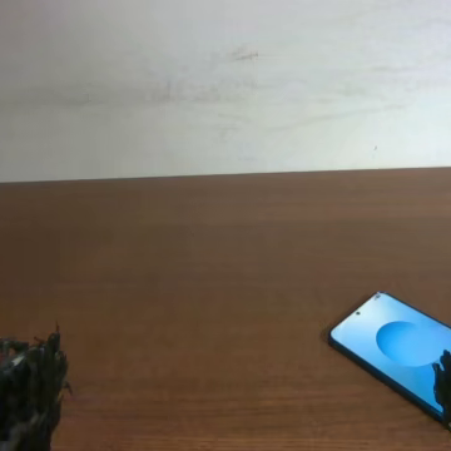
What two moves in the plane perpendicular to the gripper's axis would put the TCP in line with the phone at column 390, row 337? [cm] Right by 10.3 cm and down by 14.7 cm
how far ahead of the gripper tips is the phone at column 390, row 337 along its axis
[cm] About 17.8 cm
